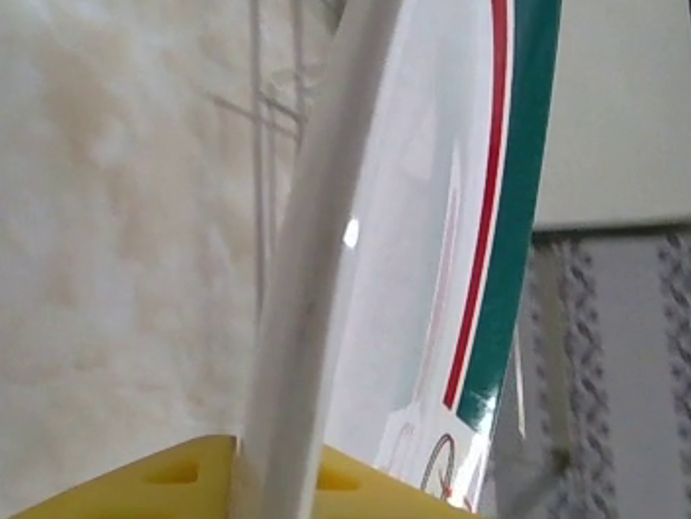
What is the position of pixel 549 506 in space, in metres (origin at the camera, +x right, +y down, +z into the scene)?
(0.212, 0.260, 0.869)

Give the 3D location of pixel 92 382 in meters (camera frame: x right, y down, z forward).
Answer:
(-0.097, 0.047, 0.290)

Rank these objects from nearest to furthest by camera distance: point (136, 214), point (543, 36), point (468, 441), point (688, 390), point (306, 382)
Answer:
1. point (306, 382)
2. point (543, 36)
3. point (468, 441)
4. point (136, 214)
5. point (688, 390)

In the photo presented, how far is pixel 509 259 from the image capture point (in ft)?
0.697

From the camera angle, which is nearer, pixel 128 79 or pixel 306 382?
pixel 306 382

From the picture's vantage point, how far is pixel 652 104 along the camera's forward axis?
1.718 ft

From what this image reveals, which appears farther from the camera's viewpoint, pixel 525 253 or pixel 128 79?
pixel 128 79

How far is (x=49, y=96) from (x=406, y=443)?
187 millimetres

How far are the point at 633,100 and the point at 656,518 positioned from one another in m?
0.489

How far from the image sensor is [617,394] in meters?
0.853

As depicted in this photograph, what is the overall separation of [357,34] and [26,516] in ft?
0.177

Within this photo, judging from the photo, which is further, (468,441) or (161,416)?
(161,416)

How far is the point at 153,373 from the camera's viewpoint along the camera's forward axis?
325mm

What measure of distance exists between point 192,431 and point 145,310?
0.063 meters

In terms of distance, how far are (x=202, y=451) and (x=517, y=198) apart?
0.456 ft

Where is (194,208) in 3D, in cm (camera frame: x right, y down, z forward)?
(-7.2, -2.4, 36.2)

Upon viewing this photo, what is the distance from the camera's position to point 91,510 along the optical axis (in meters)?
0.072

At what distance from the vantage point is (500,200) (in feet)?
0.654

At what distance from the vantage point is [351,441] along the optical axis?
0.517ft

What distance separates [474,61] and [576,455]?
770 millimetres

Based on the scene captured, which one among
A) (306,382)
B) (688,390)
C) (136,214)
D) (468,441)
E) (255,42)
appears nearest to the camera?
(306,382)

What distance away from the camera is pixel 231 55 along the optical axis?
15.91 inches

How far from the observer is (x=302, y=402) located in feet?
0.205
